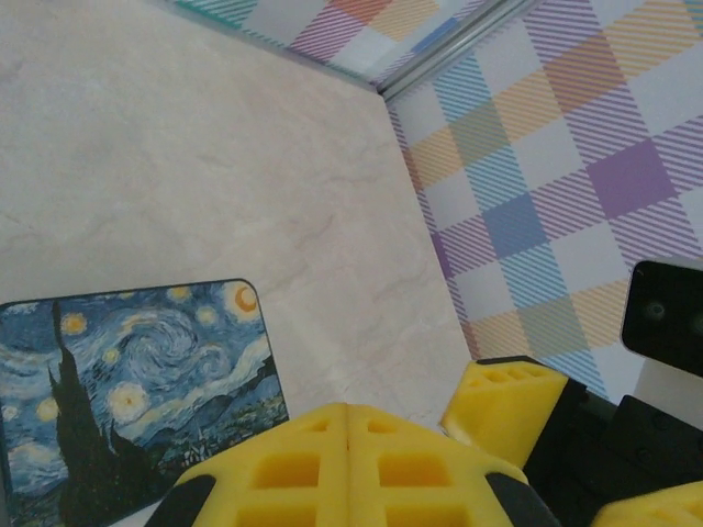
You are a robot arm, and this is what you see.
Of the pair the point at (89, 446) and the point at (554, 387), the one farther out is the point at (89, 446).
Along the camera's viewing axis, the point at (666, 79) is 23 inches out.
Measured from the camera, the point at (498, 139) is 29 inches away.
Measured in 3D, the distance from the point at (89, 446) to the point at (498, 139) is 28 inches.
